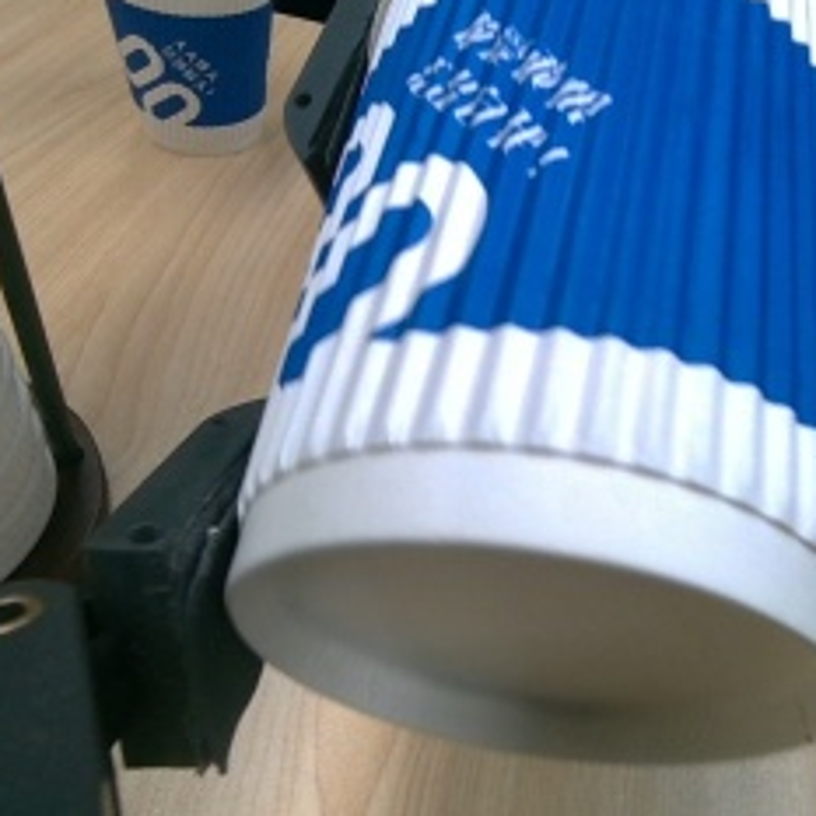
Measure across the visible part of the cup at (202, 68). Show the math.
Real size ≈ 6.0 cm
Endpoints: (124, 68), (264, 68)
Apparent size = 264 - 124 = 140 px
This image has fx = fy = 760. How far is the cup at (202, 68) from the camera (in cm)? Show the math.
Depth = focal length · real size / apparent size = 760 · 6.0 / 140 = 32.6 cm
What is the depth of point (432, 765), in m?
0.193
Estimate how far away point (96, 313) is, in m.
0.281
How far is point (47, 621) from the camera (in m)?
0.062
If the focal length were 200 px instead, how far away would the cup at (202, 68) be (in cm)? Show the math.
Depth = focal length · real size / apparent size = 200 · 6.0 / 140 = 8.6 cm
